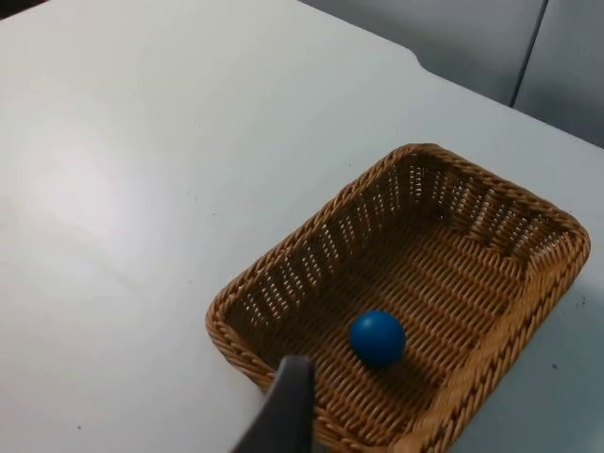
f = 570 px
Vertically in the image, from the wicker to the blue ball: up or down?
down
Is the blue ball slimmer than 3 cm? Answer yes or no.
no
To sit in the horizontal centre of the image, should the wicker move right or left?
left
